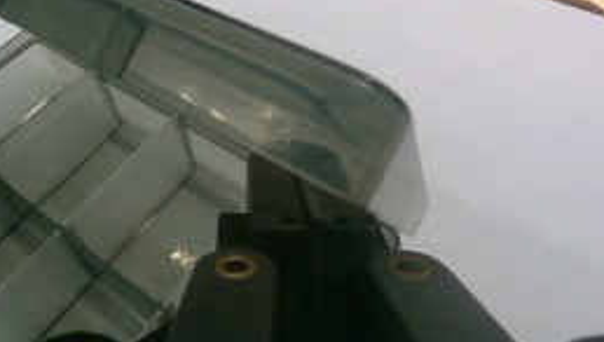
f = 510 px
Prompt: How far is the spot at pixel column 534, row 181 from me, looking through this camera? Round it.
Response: 0.24 meters

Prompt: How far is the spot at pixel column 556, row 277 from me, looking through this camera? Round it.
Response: 0.21 meters

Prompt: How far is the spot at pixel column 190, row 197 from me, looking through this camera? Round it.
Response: 0.23 meters

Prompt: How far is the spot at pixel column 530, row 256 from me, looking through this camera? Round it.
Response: 0.22 meters

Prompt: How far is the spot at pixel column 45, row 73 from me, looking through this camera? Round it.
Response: 0.25 meters

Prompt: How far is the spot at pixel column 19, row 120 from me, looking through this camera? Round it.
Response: 0.25 meters

